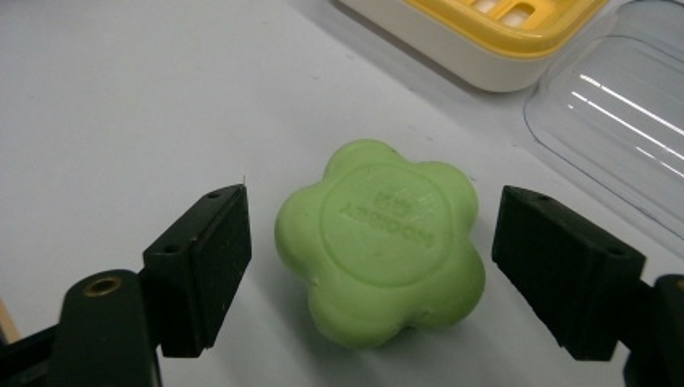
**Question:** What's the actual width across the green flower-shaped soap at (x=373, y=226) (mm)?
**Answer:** 58 millimetres

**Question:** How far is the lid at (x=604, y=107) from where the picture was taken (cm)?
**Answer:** 16.2 centimetres

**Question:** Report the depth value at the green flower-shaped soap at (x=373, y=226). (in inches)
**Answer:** 3.9 inches

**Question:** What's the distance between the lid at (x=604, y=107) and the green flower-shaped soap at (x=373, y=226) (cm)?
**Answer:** 13.9 centimetres

